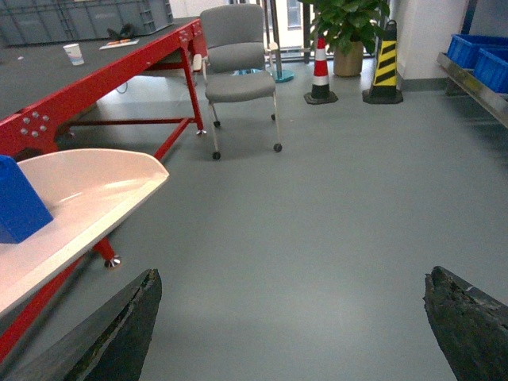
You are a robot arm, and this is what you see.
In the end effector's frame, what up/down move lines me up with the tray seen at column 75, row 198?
down by 0.116m
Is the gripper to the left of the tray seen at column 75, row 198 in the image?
no
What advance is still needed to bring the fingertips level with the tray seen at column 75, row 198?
~0.240m
